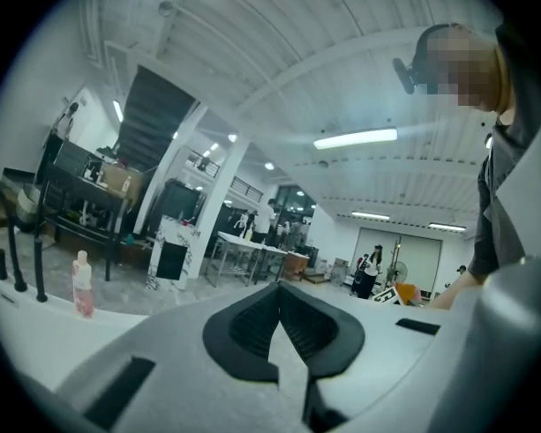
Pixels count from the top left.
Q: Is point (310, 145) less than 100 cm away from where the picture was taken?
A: No
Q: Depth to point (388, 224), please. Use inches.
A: About 161.6 in
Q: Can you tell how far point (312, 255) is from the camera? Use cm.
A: About 511.6 cm
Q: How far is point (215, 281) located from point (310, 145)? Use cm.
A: About 288.7 cm
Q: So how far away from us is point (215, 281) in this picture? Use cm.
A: About 181.7 cm
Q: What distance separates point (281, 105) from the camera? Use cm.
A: About 166.3 cm
